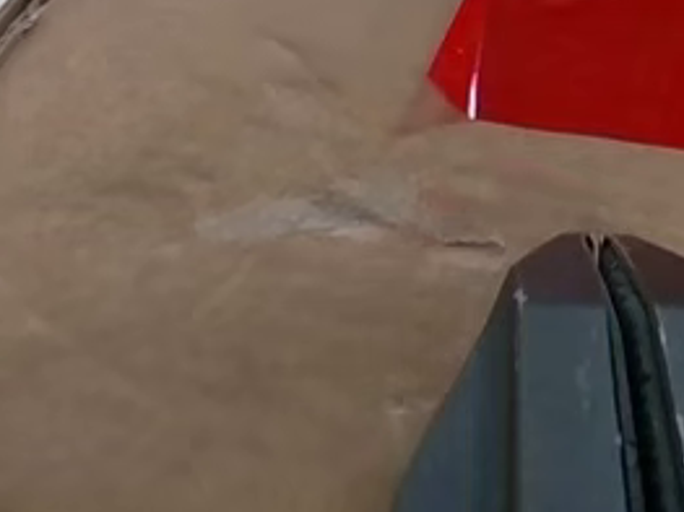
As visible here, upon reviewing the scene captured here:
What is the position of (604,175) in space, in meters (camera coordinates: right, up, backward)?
(0.030, 0.009, -0.114)

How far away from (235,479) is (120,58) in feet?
0.193

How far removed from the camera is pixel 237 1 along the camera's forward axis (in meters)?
0.135

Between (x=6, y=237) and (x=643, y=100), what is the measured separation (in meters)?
0.072

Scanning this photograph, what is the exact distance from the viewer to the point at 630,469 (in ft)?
0.206

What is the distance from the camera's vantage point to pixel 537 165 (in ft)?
0.379

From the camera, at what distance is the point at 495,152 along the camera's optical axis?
0.384 ft

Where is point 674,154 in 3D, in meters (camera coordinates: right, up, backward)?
(0.038, 0.012, -0.114)

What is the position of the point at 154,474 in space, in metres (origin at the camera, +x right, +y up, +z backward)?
(-0.016, -0.019, -0.096)

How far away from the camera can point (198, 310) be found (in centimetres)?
10.6

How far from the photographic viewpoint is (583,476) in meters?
0.061

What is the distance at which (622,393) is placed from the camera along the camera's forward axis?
0.222 feet

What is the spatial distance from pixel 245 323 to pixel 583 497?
0.168 feet

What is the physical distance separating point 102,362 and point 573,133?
0.186 feet

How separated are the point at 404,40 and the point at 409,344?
0.045 metres

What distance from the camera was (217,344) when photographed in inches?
4.08

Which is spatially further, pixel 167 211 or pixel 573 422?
pixel 167 211

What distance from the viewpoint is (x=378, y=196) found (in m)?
0.114
